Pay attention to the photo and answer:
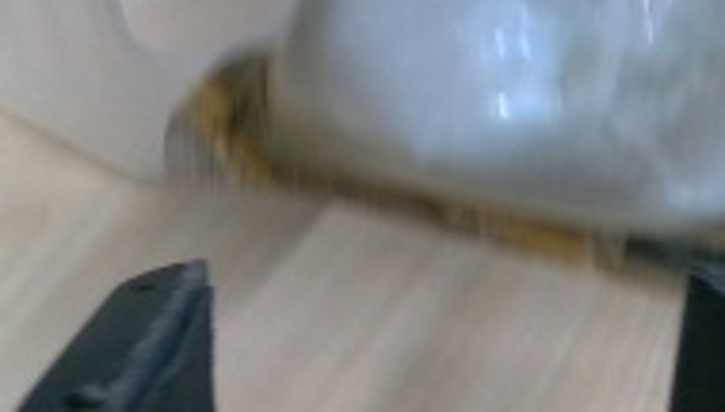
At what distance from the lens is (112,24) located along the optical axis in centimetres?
16.7

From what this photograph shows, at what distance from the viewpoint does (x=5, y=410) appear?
176 mm

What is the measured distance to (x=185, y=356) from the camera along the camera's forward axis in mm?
85

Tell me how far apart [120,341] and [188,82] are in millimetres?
111

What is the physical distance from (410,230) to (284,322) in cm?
4.4

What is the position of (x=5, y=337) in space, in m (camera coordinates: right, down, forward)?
(-0.081, 0.030, 0.187)

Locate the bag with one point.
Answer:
(574, 5)

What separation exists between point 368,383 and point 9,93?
0.116 metres

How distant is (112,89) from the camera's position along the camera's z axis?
0.622ft

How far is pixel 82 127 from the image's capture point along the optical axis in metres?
0.209

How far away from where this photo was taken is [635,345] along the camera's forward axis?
20.7 centimetres

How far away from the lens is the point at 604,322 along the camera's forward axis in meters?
0.210

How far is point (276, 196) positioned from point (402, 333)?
5.1cm

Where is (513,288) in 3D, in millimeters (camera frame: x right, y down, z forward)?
(39, 21, 213)

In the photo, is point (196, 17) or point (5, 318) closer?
point (5, 318)

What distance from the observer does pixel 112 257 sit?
0.203 metres

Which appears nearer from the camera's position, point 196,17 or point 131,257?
point 131,257
